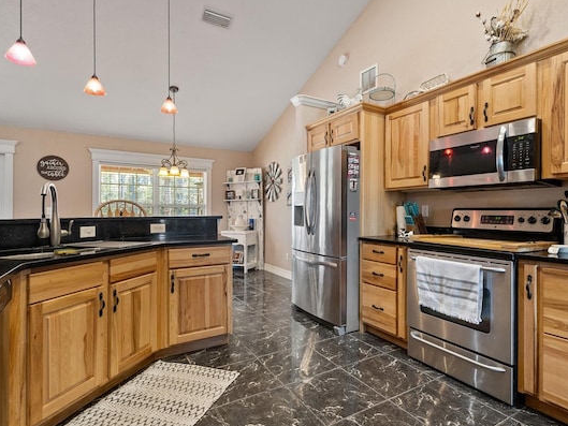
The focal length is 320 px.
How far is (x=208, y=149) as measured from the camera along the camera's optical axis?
6.57 m

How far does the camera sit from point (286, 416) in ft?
5.80

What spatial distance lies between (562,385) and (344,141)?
8.18ft

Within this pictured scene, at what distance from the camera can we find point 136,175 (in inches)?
237

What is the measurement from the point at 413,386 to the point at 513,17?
9.17ft

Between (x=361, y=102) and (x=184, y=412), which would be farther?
(x=361, y=102)

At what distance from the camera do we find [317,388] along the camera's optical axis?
2037 millimetres

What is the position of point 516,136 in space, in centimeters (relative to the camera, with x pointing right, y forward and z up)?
(157, 210, 51)

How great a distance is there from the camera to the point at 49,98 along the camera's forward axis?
4.54 metres

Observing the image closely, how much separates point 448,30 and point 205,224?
2987 millimetres

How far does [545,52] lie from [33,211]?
20.9 feet

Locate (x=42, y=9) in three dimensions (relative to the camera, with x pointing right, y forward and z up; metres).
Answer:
(-2.43, 3.38, 2.06)

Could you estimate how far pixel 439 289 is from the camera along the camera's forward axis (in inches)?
87.2

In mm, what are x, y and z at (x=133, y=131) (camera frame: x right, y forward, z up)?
(-2557, 5629, 1392)

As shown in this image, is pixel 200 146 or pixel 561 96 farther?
pixel 200 146

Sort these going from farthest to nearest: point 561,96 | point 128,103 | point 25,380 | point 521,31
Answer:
1. point 128,103
2. point 521,31
3. point 561,96
4. point 25,380

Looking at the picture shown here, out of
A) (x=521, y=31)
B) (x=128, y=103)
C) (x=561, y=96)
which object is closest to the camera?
(x=561, y=96)

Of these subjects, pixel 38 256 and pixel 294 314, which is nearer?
pixel 38 256

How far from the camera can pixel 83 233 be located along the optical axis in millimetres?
2530

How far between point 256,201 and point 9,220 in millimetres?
4415

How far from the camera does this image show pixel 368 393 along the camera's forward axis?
1.97 metres

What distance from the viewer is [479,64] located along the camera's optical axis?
2715mm

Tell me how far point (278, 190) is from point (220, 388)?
405 cm
